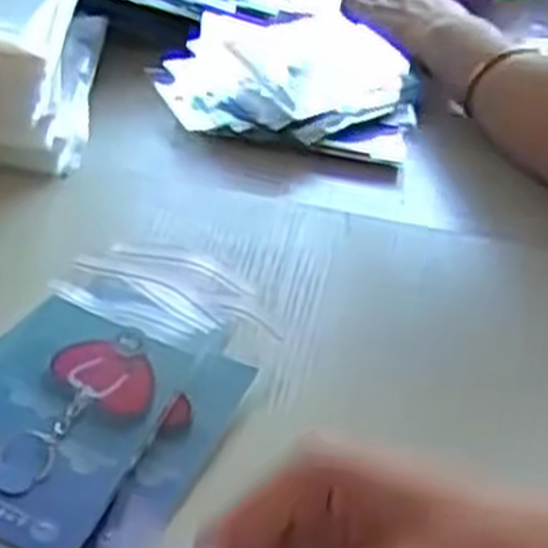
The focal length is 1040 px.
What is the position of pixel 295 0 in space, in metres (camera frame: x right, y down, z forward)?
(0.021, -0.291, 1.168)

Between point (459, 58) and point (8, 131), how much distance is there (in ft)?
1.500

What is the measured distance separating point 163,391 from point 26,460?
3.23 inches

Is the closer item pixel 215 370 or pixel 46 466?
pixel 46 466

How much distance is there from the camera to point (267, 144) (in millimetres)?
767

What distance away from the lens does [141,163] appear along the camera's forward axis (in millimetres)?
745

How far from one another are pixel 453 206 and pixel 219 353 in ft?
0.928

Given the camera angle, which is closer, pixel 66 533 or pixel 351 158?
pixel 66 533

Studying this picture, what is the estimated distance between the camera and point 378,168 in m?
0.765

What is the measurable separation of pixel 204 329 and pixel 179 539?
0.399 feet

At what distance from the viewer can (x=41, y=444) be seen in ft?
1.489

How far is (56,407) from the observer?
18.55 inches

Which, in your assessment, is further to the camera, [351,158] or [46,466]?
[351,158]

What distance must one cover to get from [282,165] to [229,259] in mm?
141

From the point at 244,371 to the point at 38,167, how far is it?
244 mm

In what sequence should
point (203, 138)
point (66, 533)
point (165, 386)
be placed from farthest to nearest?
point (203, 138)
point (165, 386)
point (66, 533)

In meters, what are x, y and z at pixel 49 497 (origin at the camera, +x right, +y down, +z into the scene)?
(-0.097, 0.096, 0.437)

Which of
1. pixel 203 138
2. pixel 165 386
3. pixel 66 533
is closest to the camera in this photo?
pixel 66 533

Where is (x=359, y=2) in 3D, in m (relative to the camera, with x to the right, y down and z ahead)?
(0.078, -0.253, 1.023)

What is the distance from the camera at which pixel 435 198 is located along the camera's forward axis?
0.751 metres

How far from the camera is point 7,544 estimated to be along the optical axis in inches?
16.44

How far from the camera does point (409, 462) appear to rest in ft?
1.091

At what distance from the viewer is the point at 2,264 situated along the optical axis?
601 millimetres
